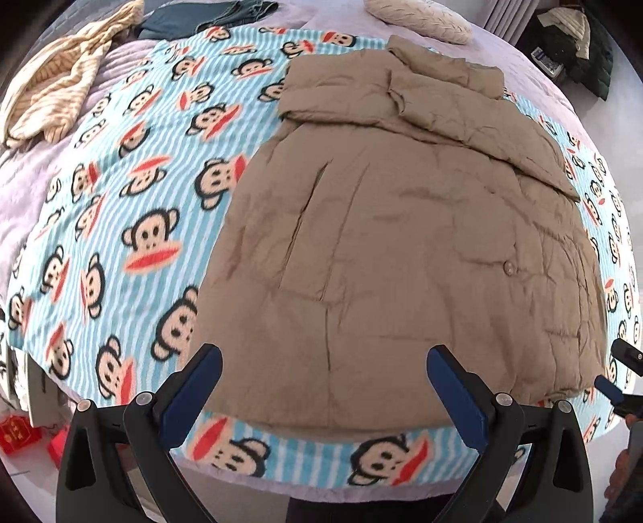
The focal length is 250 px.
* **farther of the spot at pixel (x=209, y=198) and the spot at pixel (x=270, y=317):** spot at pixel (x=209, y=198)
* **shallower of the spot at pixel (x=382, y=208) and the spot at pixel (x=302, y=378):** spot at pixel (x=302, y=378)
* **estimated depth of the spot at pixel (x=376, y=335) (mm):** 178
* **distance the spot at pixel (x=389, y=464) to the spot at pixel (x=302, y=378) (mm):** 110
